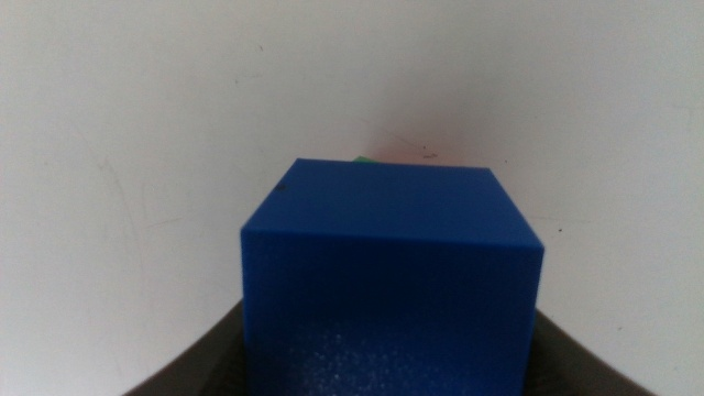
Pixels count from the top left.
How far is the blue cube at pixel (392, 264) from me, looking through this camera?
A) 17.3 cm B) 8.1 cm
B
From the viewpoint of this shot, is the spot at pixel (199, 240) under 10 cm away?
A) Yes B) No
B
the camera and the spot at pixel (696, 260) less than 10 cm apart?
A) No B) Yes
A
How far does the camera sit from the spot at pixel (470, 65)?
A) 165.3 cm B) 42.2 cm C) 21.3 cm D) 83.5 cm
C
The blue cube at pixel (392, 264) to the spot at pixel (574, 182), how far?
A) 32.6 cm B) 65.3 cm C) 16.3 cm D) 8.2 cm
C
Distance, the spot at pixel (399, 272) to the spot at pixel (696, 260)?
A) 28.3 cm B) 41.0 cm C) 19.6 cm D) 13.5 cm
C
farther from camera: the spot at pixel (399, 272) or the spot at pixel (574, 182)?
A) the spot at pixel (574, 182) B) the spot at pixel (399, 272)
A
